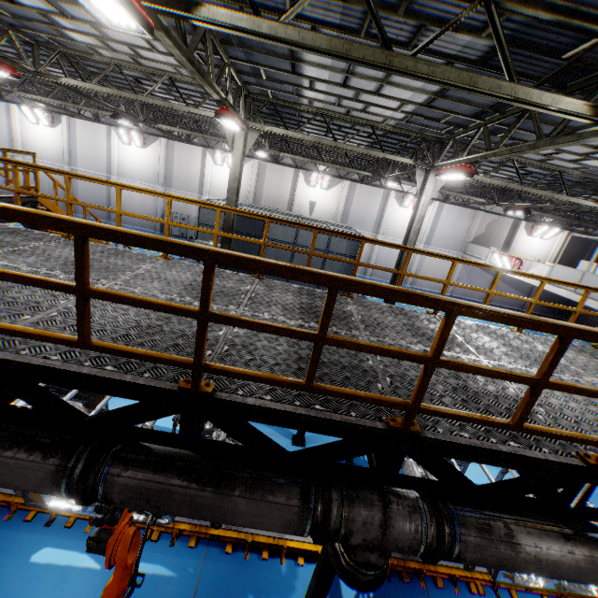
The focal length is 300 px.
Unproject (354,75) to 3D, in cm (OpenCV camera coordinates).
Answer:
(141, -566, 756)

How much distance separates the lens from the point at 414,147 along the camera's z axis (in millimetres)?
13906

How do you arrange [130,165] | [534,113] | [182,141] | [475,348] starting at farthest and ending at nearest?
[130,165] → [182,141] → [534,113] → [475,348]

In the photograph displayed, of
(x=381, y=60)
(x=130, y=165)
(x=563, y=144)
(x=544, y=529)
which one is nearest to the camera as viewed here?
(x=544, y=529)

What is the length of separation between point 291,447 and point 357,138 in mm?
14066

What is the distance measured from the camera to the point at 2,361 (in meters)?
2.69

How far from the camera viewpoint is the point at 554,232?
86.3 feet

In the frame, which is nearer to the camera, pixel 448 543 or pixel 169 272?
pixel 448 543

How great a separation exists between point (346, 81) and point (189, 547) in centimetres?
1101

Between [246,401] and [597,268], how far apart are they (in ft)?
74.9

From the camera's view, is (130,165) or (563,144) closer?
(563,144)

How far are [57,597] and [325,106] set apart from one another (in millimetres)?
13793

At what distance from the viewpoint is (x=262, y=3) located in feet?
18.2

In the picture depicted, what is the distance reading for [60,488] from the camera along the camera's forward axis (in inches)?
94.0

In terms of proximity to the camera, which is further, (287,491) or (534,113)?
(534,113)

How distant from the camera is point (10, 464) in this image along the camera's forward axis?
2369mm

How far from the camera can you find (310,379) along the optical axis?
2.65 m

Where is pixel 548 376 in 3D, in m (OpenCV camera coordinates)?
(2.16, 0.67, 2.60)

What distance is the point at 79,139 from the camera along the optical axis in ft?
83.1

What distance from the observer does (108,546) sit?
10.3ft

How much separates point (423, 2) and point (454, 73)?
53.4 inches

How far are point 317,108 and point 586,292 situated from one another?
10.0 meters

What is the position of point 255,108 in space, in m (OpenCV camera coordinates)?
(-1.85, -8.09, 12.72)
